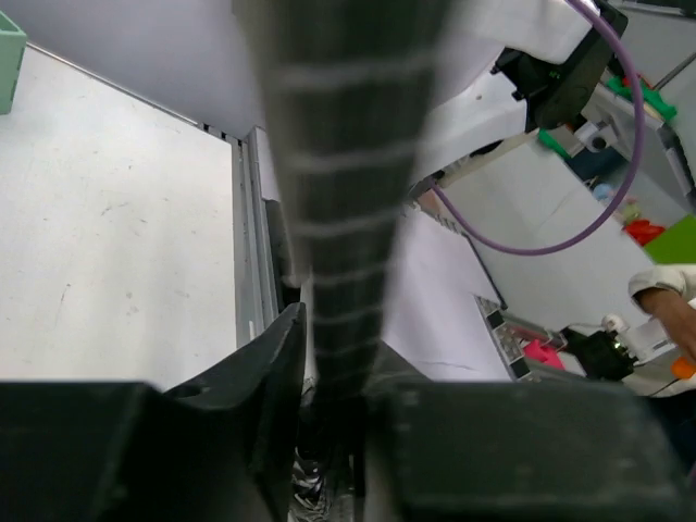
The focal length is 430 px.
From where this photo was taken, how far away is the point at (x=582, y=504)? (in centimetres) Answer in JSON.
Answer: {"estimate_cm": 2.8}
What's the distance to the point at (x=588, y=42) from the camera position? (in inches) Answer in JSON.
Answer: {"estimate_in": 15.4}
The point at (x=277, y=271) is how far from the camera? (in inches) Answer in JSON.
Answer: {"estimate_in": 20.9}
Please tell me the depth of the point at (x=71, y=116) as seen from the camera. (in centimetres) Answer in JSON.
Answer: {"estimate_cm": 48.3}
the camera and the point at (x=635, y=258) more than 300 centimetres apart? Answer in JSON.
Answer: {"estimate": false}
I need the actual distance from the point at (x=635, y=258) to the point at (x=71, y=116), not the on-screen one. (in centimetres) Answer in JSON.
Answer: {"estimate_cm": 250.9}
